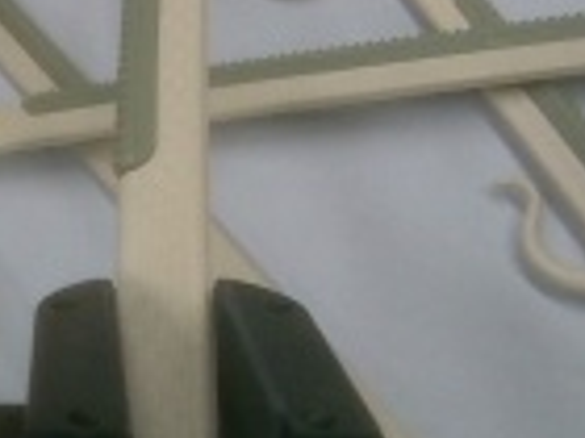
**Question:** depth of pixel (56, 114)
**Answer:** It's about 7.6 in away.

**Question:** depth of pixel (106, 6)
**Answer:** It's about 8.5 in away.

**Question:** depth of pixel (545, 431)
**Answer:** It's about 6.8 in away.

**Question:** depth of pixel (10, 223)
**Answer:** It's about 7.6 in away.

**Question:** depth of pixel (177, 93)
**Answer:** It's about 5.2 in away.

